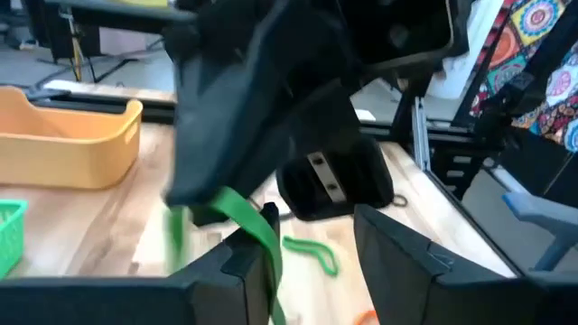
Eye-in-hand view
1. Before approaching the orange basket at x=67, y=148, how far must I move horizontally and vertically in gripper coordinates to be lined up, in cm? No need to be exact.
Left 26 centimeters, then down 4 centimeters.
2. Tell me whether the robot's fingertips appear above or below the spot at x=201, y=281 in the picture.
Above.
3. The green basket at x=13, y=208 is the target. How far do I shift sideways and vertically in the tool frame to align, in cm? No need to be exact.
Left 26 centimeters, then down 7 centimeters.
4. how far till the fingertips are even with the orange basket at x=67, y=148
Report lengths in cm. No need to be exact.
21 centimeters.
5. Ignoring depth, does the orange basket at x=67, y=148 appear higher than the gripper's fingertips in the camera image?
Yes.
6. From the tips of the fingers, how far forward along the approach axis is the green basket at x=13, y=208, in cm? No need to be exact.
14 centimeters.
